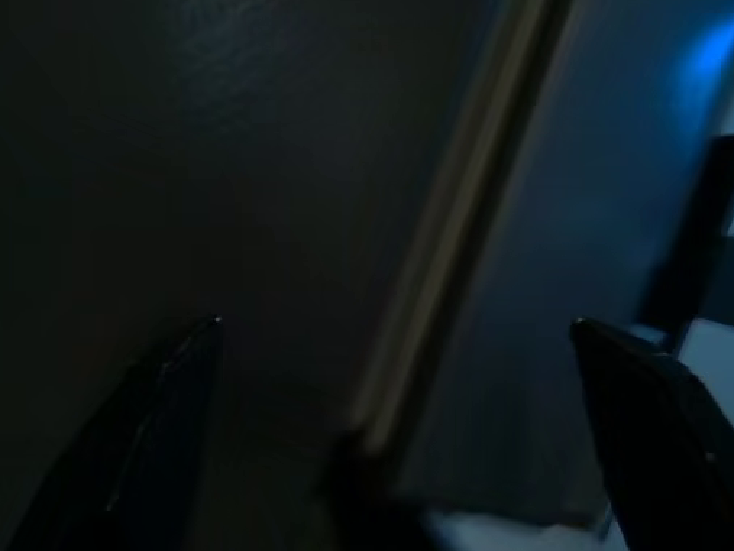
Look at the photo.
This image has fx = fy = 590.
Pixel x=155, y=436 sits 8.0 centimetres from the camera.
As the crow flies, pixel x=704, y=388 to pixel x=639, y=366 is 0.9 centimetres.
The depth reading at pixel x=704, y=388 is 8.5 centimetres.
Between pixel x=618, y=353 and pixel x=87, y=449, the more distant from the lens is pixel x=618, y=353.
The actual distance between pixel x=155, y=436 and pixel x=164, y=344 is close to 1.5 centimetres.
